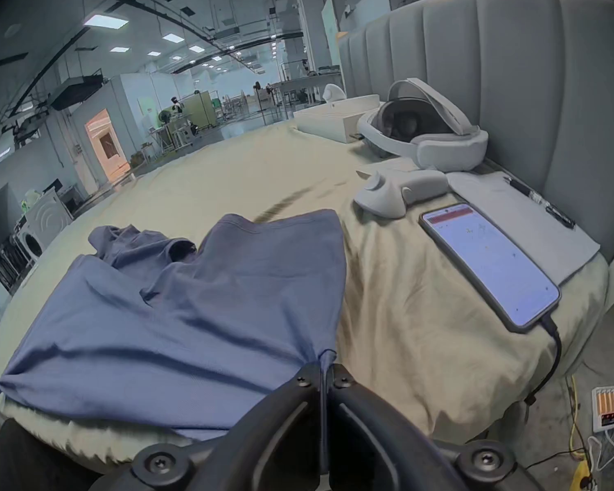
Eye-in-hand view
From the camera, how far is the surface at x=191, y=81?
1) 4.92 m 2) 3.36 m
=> 1
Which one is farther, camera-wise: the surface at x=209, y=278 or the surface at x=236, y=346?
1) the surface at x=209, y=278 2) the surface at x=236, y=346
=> 1
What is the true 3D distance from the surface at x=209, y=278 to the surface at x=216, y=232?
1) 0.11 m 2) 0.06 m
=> 2
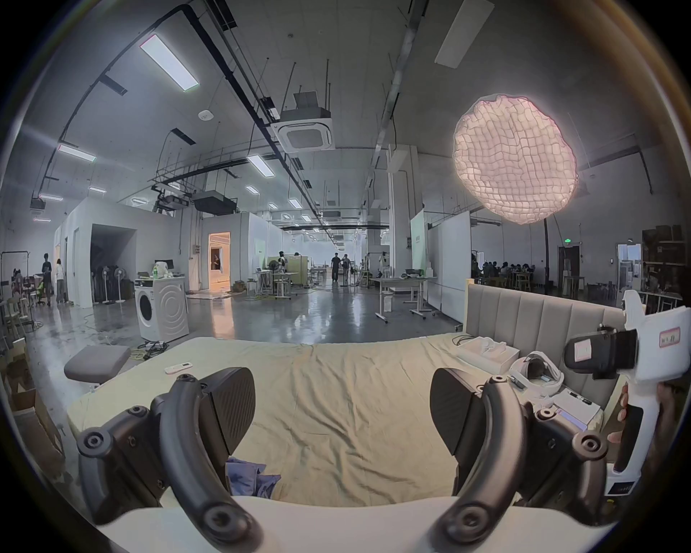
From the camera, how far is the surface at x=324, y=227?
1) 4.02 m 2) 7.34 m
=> 2
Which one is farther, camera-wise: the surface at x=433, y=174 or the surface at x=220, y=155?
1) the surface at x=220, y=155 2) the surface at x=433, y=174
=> 2
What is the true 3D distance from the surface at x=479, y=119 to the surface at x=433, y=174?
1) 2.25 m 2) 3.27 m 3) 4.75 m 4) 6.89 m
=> 4
